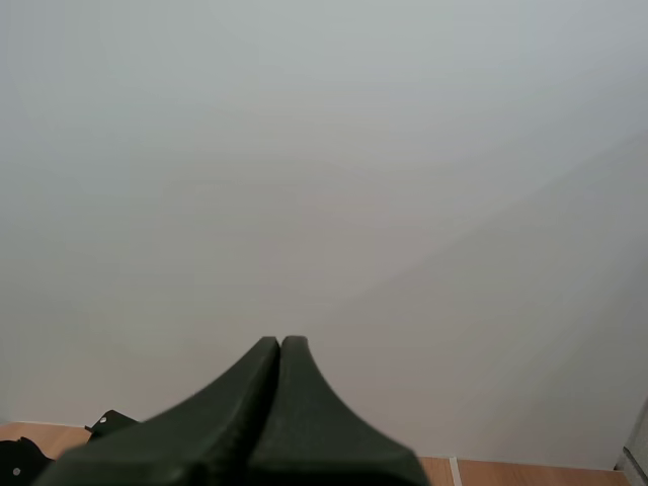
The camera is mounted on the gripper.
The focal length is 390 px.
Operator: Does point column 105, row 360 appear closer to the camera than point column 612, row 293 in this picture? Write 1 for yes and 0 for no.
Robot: 0
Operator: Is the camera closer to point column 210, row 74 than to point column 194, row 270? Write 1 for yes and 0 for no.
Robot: 1
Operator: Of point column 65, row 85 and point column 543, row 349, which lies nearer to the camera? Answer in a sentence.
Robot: Point column 65, row 85 sits closer.
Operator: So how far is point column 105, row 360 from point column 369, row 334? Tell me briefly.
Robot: Roughly 43.0cm.
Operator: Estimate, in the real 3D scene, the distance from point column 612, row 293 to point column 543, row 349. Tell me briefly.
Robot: Estimated: 11.5cm.
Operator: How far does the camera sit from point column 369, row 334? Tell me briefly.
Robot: Approximately 55.6cm.
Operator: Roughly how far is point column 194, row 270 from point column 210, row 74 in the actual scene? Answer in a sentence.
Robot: My estimate is 25.3cm.
